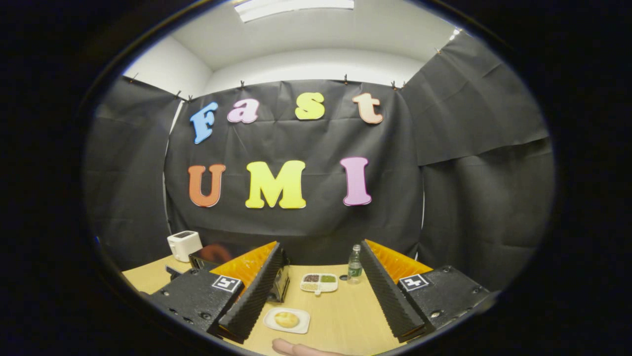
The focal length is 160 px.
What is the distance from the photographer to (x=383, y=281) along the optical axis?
77mm

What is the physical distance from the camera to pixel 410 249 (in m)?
0.815

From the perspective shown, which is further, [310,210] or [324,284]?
[310,210]

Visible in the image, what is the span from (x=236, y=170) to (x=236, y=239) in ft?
1.568

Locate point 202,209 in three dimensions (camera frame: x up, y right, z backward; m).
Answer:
(-0.214, -0.759, -0.828)

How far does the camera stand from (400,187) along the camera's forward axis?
2.922 feet

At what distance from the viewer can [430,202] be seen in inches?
30.20

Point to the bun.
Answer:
[286, 319]

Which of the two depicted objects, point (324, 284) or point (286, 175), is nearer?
point (324, 284)

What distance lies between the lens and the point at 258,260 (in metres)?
0.109

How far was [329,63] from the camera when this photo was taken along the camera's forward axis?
3.716 feet

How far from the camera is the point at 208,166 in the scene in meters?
0.874

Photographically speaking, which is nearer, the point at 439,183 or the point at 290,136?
the point at 439,183

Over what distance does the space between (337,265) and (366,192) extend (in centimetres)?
49.3

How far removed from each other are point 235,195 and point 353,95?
45.02 inches

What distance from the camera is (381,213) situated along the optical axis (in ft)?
2.882

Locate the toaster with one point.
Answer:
[184, 244]

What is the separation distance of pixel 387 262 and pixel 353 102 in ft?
3.859

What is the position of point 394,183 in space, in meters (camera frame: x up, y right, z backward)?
(-0.018, 0.473, -0.901)

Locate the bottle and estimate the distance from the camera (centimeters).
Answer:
(354, 264), 54.0 centimeters
